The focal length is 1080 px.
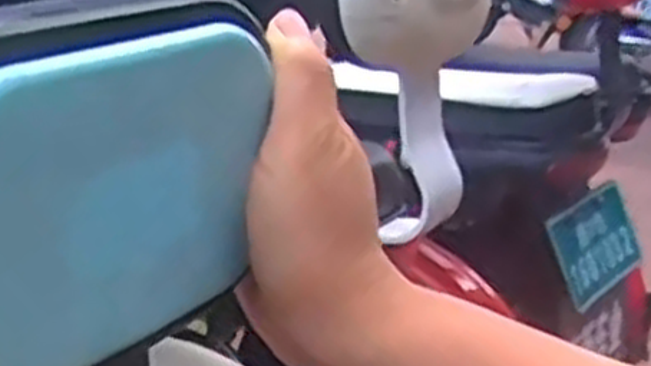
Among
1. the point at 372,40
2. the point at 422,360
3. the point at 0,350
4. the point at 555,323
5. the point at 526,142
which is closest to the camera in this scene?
the point at 0,350

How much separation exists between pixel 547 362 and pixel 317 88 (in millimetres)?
124

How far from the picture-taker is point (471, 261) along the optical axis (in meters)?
1.182

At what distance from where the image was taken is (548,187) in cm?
106.8

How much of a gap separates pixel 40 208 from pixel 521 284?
3.076ft

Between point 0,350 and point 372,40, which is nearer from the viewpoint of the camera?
point 0,350

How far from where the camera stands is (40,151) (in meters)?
0.285

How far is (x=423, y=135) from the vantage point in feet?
2.344

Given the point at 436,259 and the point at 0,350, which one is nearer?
the point at 0,350

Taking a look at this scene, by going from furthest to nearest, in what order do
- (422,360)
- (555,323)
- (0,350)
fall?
1. (555,323)
2. (422,360)
3. (0,350)

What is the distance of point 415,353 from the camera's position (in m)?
0.360

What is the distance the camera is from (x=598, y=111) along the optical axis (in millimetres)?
1081

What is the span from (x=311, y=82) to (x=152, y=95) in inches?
2.99

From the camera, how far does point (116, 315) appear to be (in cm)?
32.1

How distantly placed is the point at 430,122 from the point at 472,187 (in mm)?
361

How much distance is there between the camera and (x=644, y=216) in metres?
2.789

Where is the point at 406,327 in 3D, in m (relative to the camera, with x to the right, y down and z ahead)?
(0.027, 0.049, 0.360)

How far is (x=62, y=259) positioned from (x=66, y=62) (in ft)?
0.178

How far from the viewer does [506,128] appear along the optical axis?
1.018m

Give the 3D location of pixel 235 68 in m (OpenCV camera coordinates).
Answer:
(-0.029, -0.037, 0.358)

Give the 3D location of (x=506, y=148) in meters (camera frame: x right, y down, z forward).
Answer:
(0.173, -0.033, 1.031)

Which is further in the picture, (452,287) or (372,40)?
(452,287)
